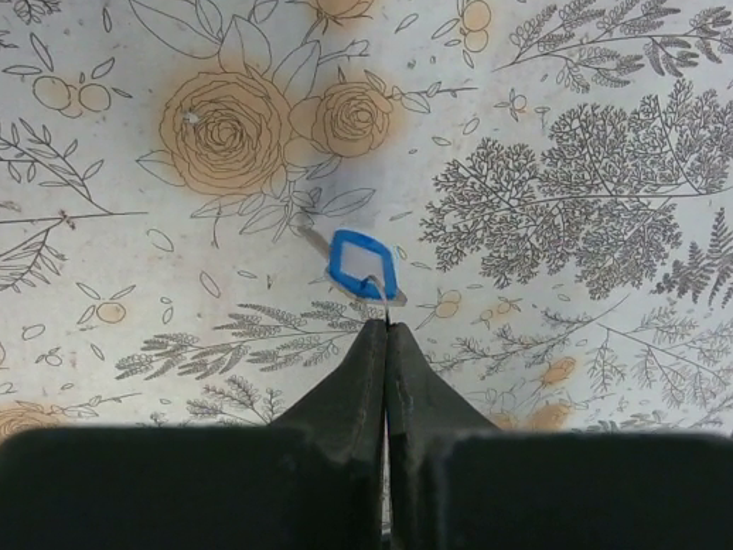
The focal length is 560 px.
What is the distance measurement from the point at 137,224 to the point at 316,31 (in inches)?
3.29

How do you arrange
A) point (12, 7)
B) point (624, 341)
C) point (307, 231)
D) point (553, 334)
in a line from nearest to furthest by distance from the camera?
point (12, 7) → point (307, 231) → point (553, 334) → point (624, 341)

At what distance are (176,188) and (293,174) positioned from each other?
0.125ft

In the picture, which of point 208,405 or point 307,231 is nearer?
point 307,231

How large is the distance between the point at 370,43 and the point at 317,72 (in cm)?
1.9

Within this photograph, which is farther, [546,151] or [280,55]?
[546,151]

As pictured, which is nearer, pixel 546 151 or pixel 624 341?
pixel 546 151

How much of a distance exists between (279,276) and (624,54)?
0.153 meters

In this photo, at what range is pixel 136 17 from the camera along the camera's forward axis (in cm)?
15.0

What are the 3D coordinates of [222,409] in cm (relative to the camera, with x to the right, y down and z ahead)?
(-6.1, 5.7, 23.8)

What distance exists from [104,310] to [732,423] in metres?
0.423

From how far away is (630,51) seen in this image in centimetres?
19.9

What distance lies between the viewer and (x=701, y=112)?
0.739ft

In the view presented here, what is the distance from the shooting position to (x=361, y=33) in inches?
6.65

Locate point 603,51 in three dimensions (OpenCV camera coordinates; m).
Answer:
(0.087, -0.082, 0.196)

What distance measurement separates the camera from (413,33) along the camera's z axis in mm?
173

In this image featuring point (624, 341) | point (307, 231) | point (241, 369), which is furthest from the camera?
point (624, 341)

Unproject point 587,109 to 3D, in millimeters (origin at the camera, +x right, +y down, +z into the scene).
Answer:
(85, -64, 208)

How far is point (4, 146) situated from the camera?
6.23 inches

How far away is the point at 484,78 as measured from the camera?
18.9 cm

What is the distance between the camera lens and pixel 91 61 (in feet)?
0.501

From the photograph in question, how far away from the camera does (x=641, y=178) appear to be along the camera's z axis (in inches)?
9.30

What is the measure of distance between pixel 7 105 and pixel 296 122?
0.261ft
